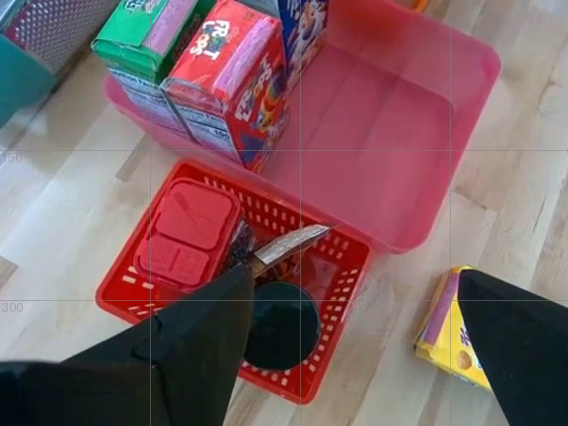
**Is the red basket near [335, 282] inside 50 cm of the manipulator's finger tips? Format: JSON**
{"estimate": true}

